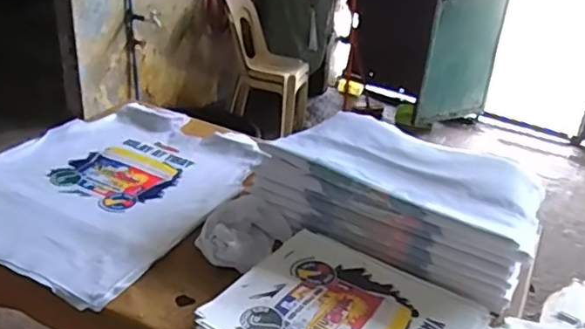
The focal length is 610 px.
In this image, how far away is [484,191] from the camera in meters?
1.225

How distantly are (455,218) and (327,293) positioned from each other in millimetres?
277

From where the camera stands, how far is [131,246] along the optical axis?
1181 millimetres

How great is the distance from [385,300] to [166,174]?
643 millimetres

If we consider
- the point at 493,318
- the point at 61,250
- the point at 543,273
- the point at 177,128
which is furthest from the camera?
the point at 543,273

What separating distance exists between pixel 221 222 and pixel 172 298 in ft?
0.659

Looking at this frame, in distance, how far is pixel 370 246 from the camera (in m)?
1.212

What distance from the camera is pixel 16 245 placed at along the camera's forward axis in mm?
1170

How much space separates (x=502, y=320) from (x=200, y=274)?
0.560 metres

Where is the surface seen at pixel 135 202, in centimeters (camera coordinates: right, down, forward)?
(-34.5, 8.3, 134.1)

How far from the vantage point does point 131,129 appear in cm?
164.1

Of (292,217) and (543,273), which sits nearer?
(292,217)

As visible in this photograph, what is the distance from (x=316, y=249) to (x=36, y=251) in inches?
21.20

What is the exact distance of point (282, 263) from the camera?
1149 mm

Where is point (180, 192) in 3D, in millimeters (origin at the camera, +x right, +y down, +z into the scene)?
(-255, 63, 1381)

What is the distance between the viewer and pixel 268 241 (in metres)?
1.254

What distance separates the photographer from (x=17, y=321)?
78.80 inches

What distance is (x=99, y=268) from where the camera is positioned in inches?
44.33

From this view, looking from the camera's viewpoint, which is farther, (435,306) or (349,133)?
(349,133)

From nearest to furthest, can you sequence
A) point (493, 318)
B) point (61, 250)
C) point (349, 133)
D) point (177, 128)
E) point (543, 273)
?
point (493, 318), point (61, 250), point (349, 133), point (177, 128), point (543, 273)

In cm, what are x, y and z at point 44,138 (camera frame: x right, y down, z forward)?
(-62.6, -6.6, 153.9)

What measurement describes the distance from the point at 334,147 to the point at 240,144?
342mm

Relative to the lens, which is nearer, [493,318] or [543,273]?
[493,318]
